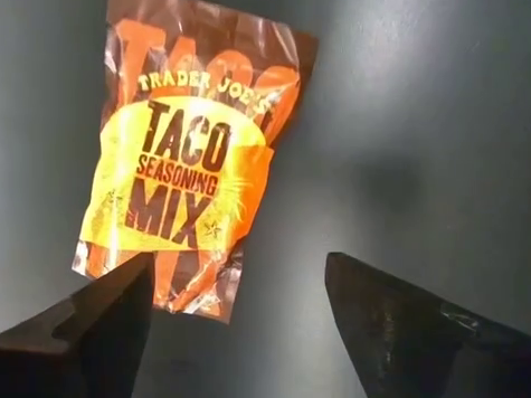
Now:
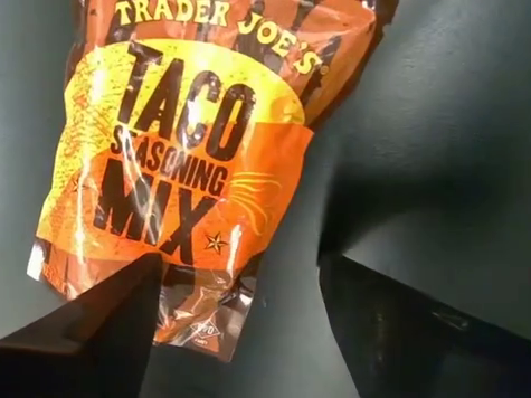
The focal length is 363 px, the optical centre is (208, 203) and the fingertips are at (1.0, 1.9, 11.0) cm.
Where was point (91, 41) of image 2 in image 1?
[121, 101]
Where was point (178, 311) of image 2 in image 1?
[188, 284]
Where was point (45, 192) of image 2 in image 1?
[85, 205]
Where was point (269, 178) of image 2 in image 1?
[246, 181]
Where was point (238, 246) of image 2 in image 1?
[228, 231]
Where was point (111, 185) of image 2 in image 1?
[137, 195]
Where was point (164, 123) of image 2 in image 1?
[173, 150]
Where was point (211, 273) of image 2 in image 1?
[211, 253]
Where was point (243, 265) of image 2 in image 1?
[233, 245]
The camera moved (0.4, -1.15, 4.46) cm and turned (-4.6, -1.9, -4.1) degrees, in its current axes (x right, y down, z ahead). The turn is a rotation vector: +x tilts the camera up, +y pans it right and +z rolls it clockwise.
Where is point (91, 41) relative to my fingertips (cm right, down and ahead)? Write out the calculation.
Match in image 1: (121, 101)
Lens distortion: small
With the camera's turn undone = (121, 101) rotated by (4.6, 1.9, 4.1) degrees = (140, 64)
Shift in x = 140 − 91 = 49 px
Pixels from centre = 140 − 208 = -68 px
Depth = (focal length × move right − pixels from centre × move ahead) ÷ shift = (363 × 0.4 − (-68) × 4.46) ÷ 49 = (145.2 − (-303.28)) ÷ 49 = 448.48 ÷ 49 = 9.2 cm
Right of the camera = (x − centre x) × depth ÷ focal length = (91 − 208) × 9.2 ÷ 363 = -3.0 cm
Down from the camera = (y − centre y) × depth ÷ focal length = (41 − 203) × 9.2 ÷ 363 = -4.1 cm
From the fingertips = (right, down, depth) − fingertips = (-3.0, -4.1, 9.2) − (1.0, 1.9, 11.0) = (-4.0, -6.0, -1.8) cm
Between the fingers? no
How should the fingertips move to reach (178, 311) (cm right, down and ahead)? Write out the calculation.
Match in image 1: (188, 284)
Lens distortion: small
With the camera's turn undone = (188, 284) rotated by (4.6, 1.9, 4.1) degrees = (196, 253)
Shift in y = 253 − 311 = -58 px
Pixels from centre = 253 − 203 = 50 px
Depth = (focal length × move down − pixels from centre × move ahead) ÷ shift = (363 × (-1.15) − 50 × 4.46) ÷ (-58) = (-417.45 − 223) ÷ (-58) = -640.45 ÷ (-58) = 11.0 cm
Right of the camera = (x − centre x) × depth ÷ focal length = (178 − 208) × 11.0 ÷ 363 = -0.9 cm
Down from the camera = (y − centre y) × depth ÷ focal length = (311 − 203) × 11.0 ÷ 363 = 3.3 cm
From the fingertips = (right, down, depth) − fingertips = (-0.9, 3.3, 11.0) − (1.0, 1.9, 11.0) = (-1.9, 1.4, 0.0) cm
Between the fingers? maybe
